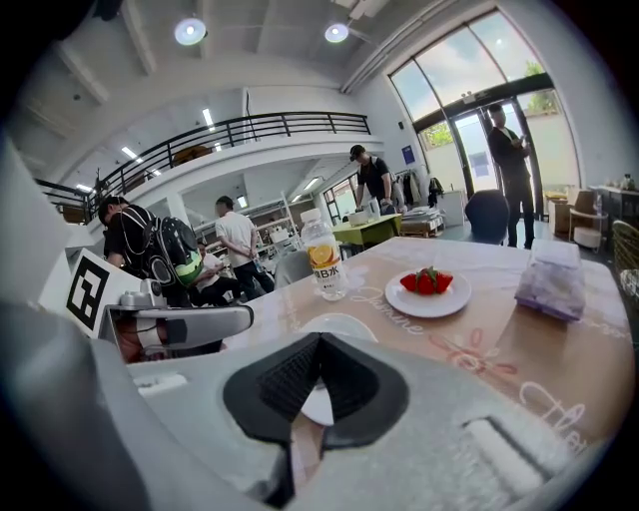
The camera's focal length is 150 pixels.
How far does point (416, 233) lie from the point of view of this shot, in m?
2.852 m
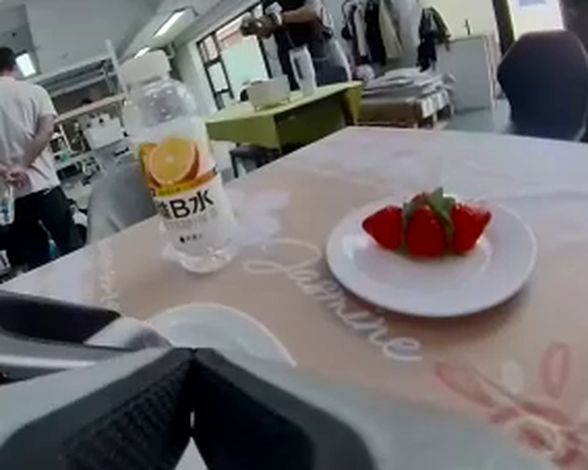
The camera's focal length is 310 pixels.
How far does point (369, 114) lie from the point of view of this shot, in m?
3.246 m
